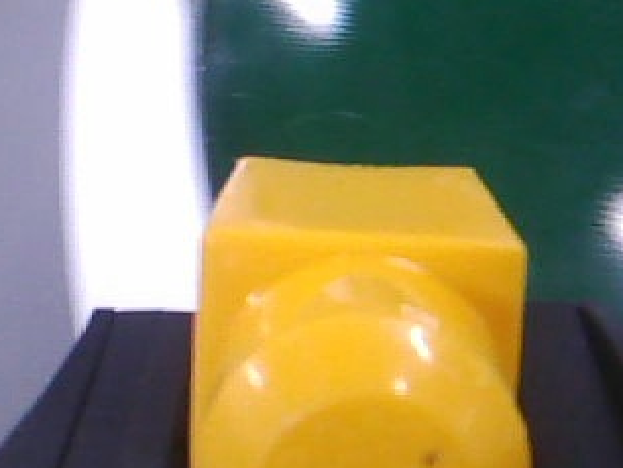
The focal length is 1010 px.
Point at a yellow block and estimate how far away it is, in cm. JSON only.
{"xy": [361, 460], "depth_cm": 8.1}
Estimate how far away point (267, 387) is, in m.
0.083
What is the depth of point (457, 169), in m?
0.134
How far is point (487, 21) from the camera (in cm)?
55.5
